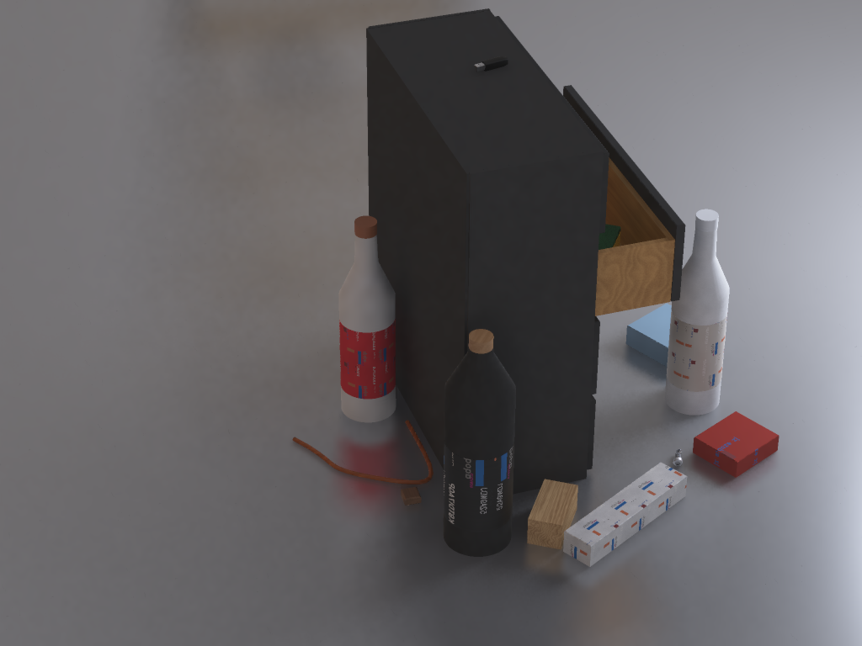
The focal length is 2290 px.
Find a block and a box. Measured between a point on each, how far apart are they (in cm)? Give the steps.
Block: at (552, 514), depth ≈ 291.4 cm
Box: at (625, 514), depth ≈ 292.2 cm
Offset across the image ≈ 9.3 cm
Depth offset = 292.2 − 291.4 = 0.8 cm
Straight-line distance = √(offset across the image² + depth offset²) = √(9.3² + 0.8²) = 9.3 cm
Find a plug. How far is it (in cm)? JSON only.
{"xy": [492, 64], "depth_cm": 292.5}
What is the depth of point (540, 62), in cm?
401.9
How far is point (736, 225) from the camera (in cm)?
357.2
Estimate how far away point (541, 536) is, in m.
2.915
